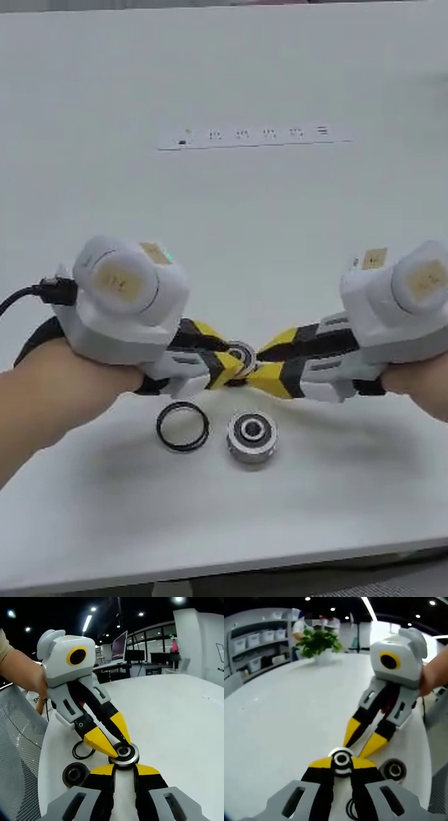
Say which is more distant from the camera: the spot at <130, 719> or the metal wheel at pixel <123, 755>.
The spot at <130, 719>
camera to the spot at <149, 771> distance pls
Approximately 3.1 inches
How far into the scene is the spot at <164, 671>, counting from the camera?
Approximately 57.7 inches
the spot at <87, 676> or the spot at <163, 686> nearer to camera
The spot at <87, 676>
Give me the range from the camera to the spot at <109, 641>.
Approximately 148.1 inches
